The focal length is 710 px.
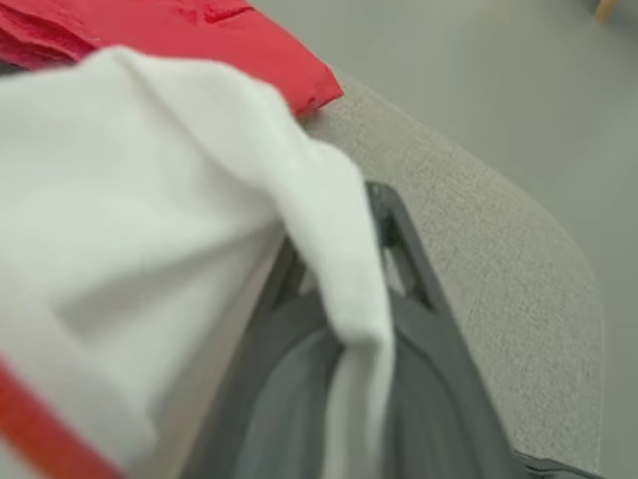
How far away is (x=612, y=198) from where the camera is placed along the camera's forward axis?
1374 millimetres

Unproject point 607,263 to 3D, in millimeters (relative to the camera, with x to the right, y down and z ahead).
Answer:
(501, 40, 1219)

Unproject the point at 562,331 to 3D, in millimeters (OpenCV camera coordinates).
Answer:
(136, 51, 396)

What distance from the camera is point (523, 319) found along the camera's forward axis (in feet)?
1.252

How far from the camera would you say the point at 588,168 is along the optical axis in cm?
141.3

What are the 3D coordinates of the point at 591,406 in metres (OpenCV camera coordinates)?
(0.141, 0.086, 0.370)

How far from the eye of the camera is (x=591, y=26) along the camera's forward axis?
196.1cm

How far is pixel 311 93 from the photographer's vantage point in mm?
374

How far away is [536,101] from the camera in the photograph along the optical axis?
5.025 feet

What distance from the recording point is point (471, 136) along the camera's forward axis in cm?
133.2

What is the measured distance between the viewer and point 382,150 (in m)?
0.428

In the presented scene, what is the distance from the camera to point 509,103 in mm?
1477
